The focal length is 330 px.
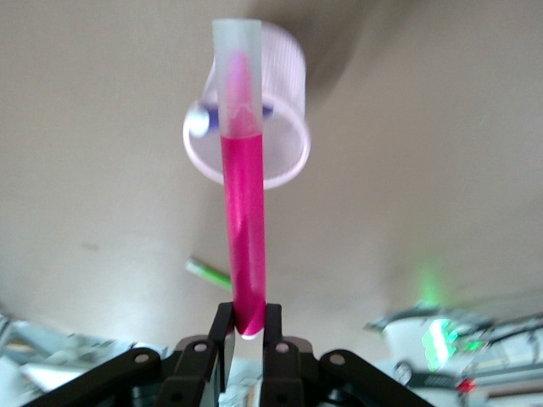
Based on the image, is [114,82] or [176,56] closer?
[176,56]

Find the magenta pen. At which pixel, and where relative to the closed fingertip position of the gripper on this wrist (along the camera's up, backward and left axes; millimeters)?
(242, 220), offset (54, 49, 0)

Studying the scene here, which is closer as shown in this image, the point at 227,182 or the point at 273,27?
the point at 227,182

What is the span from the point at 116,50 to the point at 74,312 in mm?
865

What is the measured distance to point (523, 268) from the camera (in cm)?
53.0

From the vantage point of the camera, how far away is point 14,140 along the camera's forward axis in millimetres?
378

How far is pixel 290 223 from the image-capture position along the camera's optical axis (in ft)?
1.553

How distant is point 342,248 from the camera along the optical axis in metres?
0.520

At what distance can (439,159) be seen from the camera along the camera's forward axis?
35.6 cm

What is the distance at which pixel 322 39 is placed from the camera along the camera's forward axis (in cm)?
26.2

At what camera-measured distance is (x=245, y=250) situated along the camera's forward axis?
121 mm

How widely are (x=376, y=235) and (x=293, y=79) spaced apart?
30.8cm

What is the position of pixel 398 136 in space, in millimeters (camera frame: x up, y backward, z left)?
(69, -335, -127)

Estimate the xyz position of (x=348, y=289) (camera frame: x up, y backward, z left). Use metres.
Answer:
(-0.167, -0.645, -0.147)

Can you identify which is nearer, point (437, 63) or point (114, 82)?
point (437, 63)

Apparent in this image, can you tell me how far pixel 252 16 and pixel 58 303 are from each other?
2.973ft

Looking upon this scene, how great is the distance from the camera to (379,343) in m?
0.934

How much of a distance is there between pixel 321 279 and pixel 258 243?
1.697 ft
